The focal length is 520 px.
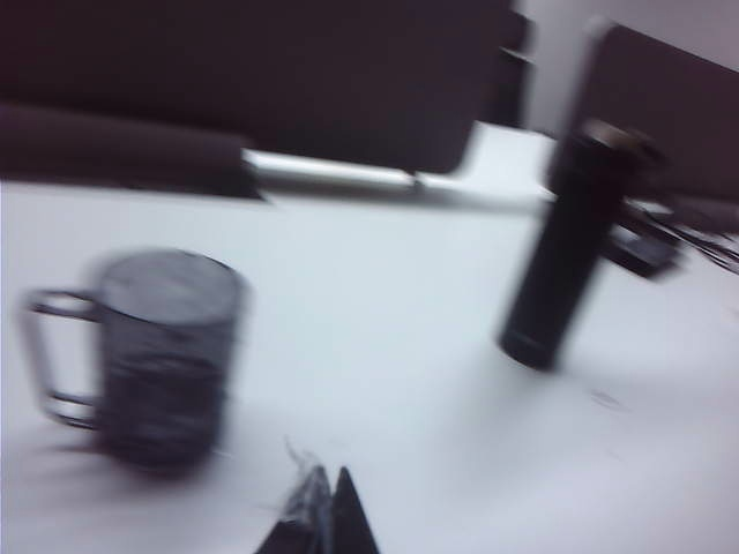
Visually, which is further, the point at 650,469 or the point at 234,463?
the point at 650,469

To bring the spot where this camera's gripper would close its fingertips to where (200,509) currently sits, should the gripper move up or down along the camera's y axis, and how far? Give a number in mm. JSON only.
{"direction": "down", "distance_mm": 82}

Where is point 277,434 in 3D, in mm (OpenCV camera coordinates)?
(-64, 99, 332)

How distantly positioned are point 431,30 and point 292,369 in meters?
0.60

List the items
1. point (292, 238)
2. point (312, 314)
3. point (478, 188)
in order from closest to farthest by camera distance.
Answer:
point (312, 314) < point (292, 238) < point (478, 188)

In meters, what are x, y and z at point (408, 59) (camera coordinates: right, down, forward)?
(0.043, -0.329, 0.789)

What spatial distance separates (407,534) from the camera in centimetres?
29.2

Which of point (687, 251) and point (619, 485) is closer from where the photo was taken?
point (619, 485)

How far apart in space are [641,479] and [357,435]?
0.700 feet

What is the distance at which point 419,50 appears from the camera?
2.587 ft

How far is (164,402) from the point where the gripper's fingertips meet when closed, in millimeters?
195

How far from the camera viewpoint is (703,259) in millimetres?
1004

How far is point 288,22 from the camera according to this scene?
687mm

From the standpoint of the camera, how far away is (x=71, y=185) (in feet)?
1.86

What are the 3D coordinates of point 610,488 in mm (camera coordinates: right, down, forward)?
(161, 147, 368)

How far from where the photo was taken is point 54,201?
1.726 feet

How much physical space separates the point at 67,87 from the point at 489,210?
639mm

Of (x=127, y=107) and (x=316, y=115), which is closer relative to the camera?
(x=127, y=107)

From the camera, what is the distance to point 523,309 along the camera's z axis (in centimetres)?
47.6

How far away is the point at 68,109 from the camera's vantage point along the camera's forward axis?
61.8cm

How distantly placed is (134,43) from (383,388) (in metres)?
0.52

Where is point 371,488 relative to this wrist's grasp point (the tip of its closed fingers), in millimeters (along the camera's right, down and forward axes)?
(4, 88, 219)

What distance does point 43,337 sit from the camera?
355 millimetres

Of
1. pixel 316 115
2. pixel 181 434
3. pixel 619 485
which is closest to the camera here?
pixel 181 434

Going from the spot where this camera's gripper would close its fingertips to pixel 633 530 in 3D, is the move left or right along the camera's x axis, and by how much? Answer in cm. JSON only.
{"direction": "right", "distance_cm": 17.2}

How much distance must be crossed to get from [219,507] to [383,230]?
1.529ft

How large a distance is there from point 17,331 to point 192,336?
0.19 metres
